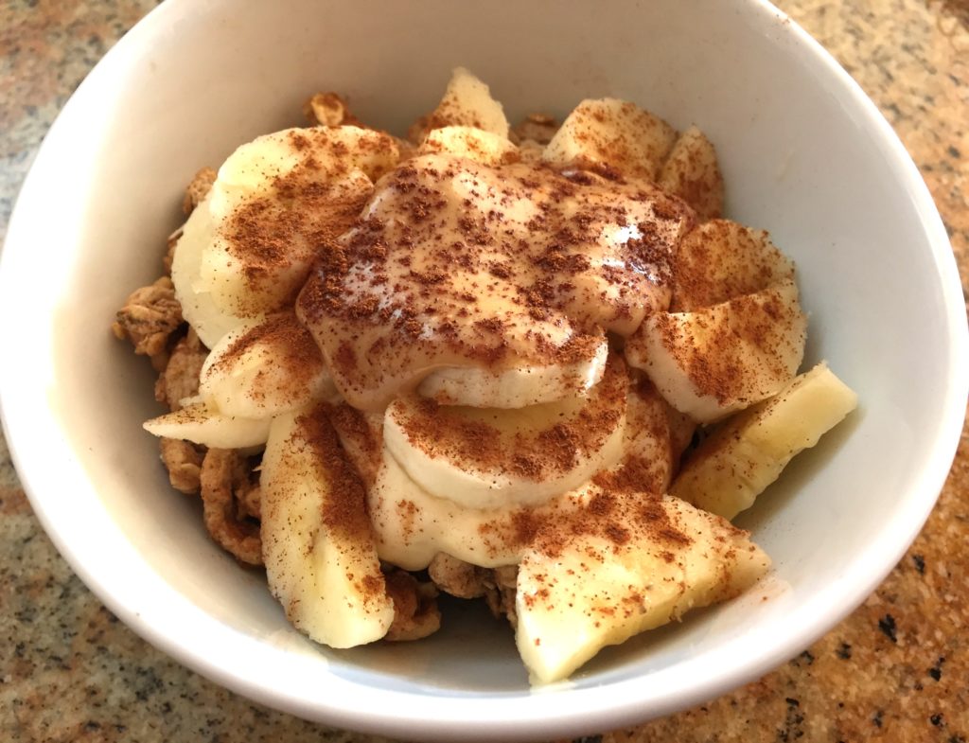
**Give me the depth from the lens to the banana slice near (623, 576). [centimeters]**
18.7 centimetres.

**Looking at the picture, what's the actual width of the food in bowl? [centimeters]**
10.7 centimetres.

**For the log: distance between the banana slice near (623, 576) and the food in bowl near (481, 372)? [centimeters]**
3.4 centimetres.

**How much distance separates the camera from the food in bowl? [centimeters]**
19.5 centimetres.

